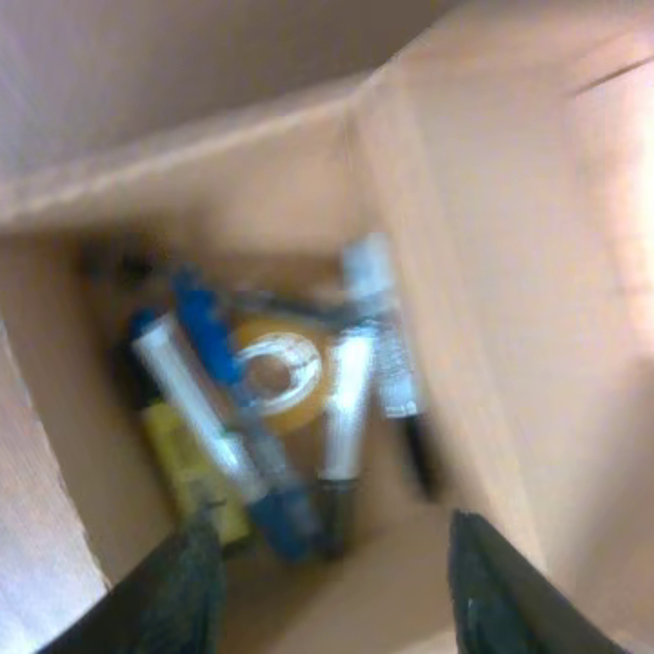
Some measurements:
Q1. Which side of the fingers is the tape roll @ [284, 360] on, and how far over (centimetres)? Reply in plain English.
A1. Compared with the fingertips, the tape roll @ [284, 360] sits off to the side by 3 centimetres left.

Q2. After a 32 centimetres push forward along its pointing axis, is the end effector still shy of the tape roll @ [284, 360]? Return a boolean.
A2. False

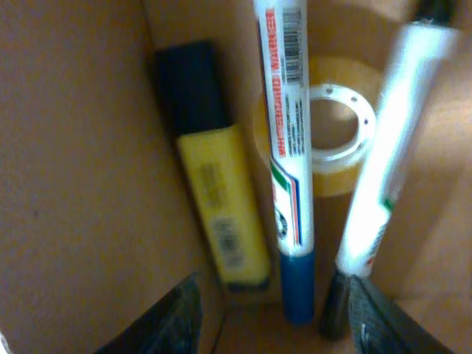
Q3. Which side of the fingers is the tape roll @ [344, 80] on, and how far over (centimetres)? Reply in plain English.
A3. Compared with the fingertips, the tape roll @ [344, 80] sits off to the side by 3 centimetres right.

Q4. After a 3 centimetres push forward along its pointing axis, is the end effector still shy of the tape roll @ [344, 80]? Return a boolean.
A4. True

